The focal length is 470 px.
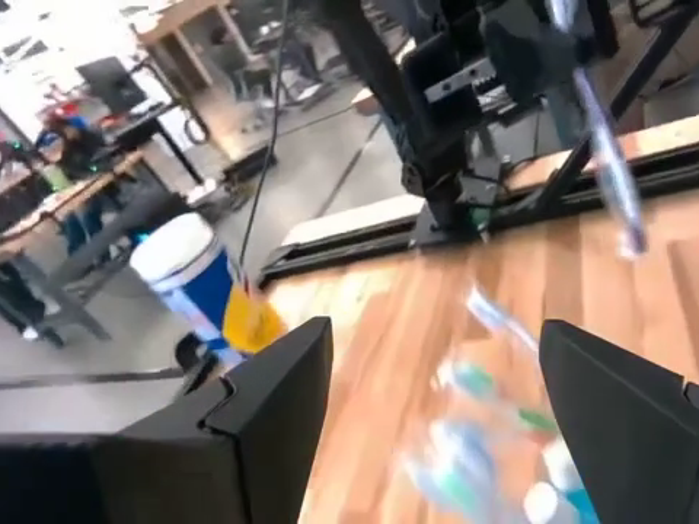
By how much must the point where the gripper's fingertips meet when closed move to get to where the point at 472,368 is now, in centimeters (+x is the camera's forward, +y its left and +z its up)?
(38.3, -11.0, -9.4)

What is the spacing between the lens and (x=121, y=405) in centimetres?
250.4

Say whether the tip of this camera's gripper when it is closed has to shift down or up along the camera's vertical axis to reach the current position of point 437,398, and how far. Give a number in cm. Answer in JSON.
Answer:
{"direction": "down", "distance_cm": 12.3}

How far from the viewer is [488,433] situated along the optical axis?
424 mm

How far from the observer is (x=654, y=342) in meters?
0.404

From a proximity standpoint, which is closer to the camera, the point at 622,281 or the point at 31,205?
the point at 622,281

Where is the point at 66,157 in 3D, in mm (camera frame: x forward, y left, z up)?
(3806, 2147, 795)

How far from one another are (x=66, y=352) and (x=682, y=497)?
4030 mm

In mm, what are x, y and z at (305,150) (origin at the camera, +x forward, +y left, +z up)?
(4724, 424, 1098)

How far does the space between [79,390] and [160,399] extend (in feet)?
2.787

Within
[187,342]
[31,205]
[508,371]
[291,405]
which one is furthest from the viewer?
[31,205]

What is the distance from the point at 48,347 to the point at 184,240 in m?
3.789

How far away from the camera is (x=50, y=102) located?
161.79 inches

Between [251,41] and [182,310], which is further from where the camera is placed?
[251,41]

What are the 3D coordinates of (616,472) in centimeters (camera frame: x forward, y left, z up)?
(7.3, -4.4, -3.5)

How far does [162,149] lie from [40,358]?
78.30 inches

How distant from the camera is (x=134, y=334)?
3190mm

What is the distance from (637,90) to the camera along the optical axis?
0.480 m

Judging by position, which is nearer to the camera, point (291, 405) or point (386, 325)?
point (291, 405)

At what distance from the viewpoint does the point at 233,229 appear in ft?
12.800

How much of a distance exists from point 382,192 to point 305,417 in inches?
119.21

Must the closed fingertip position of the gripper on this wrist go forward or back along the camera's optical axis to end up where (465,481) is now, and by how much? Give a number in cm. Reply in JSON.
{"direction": "forward", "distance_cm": 29.1}

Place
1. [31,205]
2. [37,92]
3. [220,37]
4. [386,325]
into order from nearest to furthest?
[386,325]
[31,205]
[37,92]
[220,37]

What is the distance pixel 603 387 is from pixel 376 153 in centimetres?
376.6

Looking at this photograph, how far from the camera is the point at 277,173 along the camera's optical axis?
4590 mm

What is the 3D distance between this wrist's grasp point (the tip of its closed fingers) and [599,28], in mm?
268

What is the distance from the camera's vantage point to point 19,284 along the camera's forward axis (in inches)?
135.22
